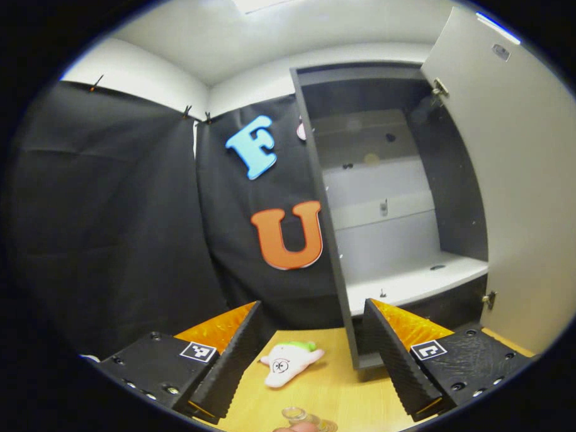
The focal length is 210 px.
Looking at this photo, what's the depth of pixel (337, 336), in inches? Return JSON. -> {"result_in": 25}
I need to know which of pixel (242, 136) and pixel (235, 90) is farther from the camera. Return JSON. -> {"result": "pixel (235, 90)"}
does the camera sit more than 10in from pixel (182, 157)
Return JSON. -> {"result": true}
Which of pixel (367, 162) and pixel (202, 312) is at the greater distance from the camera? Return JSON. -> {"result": "pixel (202, 312)"}
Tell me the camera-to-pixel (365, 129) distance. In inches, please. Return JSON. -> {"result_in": 23}
